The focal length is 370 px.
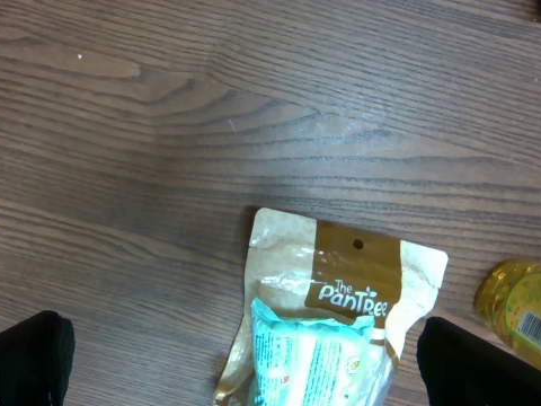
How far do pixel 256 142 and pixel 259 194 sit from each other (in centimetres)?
3.8

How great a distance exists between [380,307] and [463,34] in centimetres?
19.9

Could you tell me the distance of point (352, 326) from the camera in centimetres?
23.9

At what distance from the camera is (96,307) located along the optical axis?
27.9cm

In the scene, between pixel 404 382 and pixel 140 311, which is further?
pixel 404 382

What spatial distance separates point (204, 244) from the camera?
276mm

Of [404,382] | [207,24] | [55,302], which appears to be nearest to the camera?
[207,24]

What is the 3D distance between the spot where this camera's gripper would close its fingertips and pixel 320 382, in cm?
16.5

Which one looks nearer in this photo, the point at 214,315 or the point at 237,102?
the point at 237,102

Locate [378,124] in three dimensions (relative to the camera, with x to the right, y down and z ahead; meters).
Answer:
(0.077, -0.057, 0.272)

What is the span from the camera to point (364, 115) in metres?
0.270

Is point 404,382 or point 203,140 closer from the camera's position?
point 203,140

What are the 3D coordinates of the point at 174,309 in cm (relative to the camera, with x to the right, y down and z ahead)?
(-7.6, 8.4, 28.2)

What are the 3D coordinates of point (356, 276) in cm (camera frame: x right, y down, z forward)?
(5.7, 4.9, 25.1)

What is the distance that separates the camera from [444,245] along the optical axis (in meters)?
0.288

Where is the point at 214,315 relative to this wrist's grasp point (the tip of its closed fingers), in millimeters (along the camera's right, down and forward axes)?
(-36, 54, 190)

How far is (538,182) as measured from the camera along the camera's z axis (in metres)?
0.285

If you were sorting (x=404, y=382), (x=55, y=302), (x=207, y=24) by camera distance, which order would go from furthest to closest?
1. (x=404, y=382)
2. (x=55, y=302)
3. (x=207, y=24)

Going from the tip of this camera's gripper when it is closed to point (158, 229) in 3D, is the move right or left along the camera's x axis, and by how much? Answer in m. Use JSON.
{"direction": "left", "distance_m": 0.077}

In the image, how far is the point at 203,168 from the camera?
0.880 feet

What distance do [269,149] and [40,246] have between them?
0.192 meters

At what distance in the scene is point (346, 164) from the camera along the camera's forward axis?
0.900 ft

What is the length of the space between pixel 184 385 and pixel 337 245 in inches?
6.71

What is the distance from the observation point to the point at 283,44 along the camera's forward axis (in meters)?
0.259

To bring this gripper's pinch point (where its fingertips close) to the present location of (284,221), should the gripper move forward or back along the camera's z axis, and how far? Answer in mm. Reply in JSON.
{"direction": "forward", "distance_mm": 159}

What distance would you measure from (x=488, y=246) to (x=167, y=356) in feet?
0.867

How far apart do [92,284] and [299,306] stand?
161 mm
